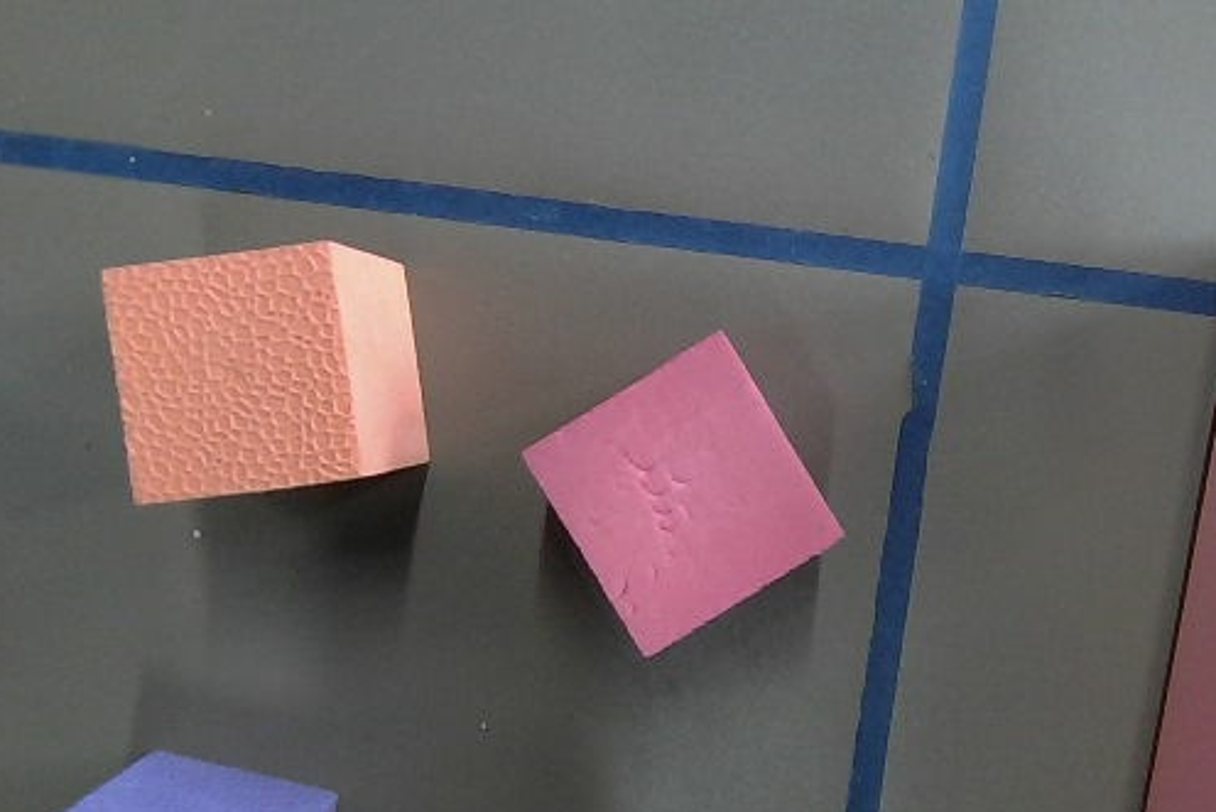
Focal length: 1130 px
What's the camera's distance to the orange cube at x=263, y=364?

28.5 centimetres or so.

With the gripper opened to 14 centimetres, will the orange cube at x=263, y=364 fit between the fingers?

yep

